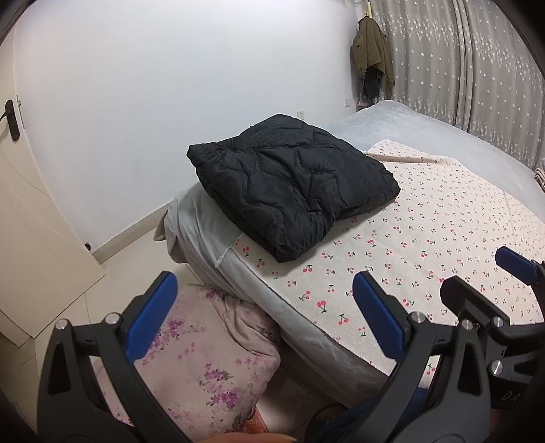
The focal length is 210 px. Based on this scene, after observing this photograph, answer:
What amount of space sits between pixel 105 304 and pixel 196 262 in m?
0.792

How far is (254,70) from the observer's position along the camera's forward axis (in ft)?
3.634

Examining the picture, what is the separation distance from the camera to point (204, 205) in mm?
453

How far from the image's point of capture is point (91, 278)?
818mm

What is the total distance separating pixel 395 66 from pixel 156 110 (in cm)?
245.2

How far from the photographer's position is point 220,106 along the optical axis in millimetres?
1098

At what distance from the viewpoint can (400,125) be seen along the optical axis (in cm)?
84.9

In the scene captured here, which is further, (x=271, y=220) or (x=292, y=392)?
(x=292, y=392)

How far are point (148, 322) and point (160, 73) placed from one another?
3.766 feet

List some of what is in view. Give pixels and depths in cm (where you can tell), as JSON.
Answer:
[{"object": "black quilted jacket", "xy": [293, 184], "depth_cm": 34.5}, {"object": "grey-blue bed", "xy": [409, 119], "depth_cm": 93.7}, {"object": "olive coat", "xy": [373, 51], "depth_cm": 140.1}, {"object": "cream door", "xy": [20, 211]}, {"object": "cherry-print cloth", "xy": [426, 239], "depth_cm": 30.8}]

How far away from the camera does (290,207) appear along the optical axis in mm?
314

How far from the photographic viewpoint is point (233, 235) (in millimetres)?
393

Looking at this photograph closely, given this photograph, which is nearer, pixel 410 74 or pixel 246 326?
pixel 246 326

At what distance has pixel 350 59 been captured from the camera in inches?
66.47

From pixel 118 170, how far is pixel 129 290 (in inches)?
24.05

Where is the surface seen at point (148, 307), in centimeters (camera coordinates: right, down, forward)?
(-5.0, 3.9, 7.3)

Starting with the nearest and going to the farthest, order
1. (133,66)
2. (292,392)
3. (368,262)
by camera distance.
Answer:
1. (368,262)
2. (292,392)
3. (133,66)

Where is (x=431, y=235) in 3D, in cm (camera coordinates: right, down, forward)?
(32.6, 3.9, 31.1)
